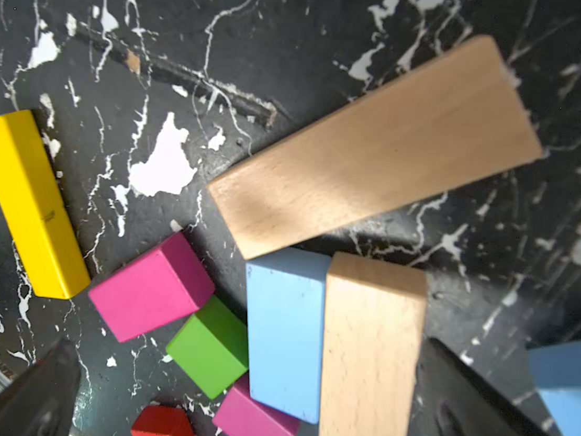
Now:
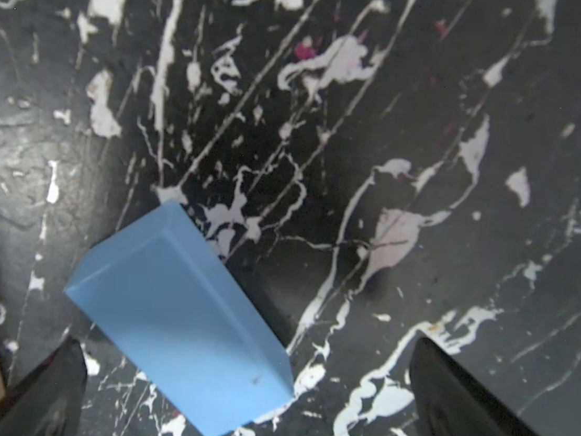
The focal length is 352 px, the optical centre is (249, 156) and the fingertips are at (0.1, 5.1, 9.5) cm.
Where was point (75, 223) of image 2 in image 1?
[522, 326]
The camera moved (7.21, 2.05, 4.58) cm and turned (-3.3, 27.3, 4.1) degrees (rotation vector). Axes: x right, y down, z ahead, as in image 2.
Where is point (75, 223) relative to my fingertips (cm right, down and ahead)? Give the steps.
Match in image 1: (522, 326)
Lens distortion: small
Corrected for the turn = (522, 326) rotated by (3.3, -27.3, -4.1) degrees = (319, 260)
Shift in x = 319 - 75 = 244 px
Pixels from centre = 319 - 249 = 70 px
Depth = (focal length × move right - pixels from centre × move ahead) / shift = (352 × 7.21 - 70 × 4.58) / 244 = (2537.92 - 320.6) / 244 = 2217.32 / 244 = 9.1 cm
Right of the camera = (x - centre x) × depth / focal length = (75 - 249) × 9.1 / 352 = -4.5 cm
Down from the camera = (y - centre y) × depth / focal length = (223 - 156) × 9.1 / 352 = 1.7 cm
From the fingertips = (right, down, depth) - fingertips = (-4.5, 1.7, 9.1) - (0.1, 5.1, 9.5) = (-4.6, -3.4, -0.4) cm
Is that point where the fingertips would close? no
